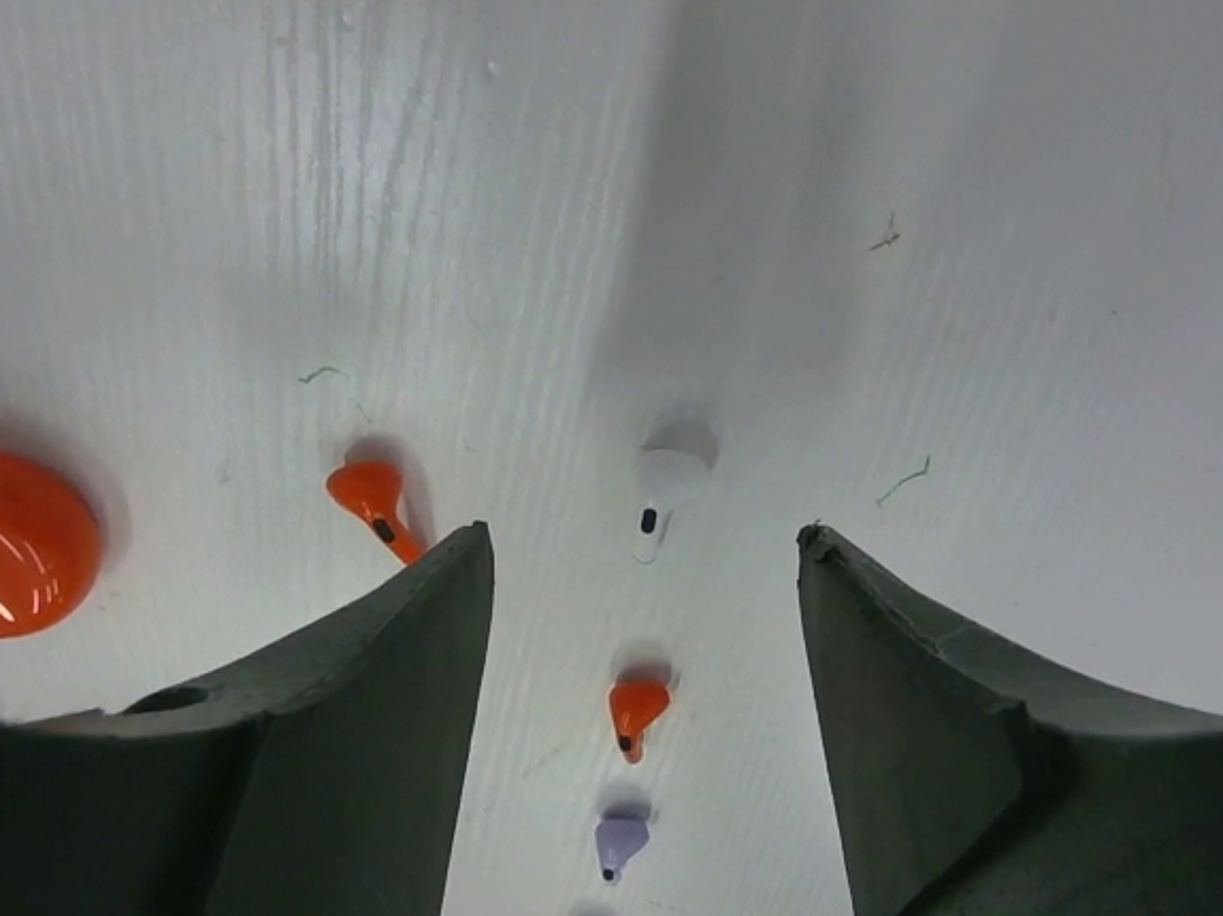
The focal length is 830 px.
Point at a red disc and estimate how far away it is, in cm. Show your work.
Position in the image: (18, 542)
Endpoints: (39, 463), (39, 631)
Apparent size = 631 - 463 = 168 px
Actual size ≈ 4.0 cm
Distance = focal length · actual size / apparent size = 830 · 4.0 / 168 = 19.8 cm
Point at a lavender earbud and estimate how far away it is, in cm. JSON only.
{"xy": [618, 844], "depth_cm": 25.0}
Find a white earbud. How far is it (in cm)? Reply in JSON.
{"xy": [659, 484], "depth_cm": 19.6}
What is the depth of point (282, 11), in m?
0.148
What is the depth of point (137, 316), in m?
0.176
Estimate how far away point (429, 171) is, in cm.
16.2
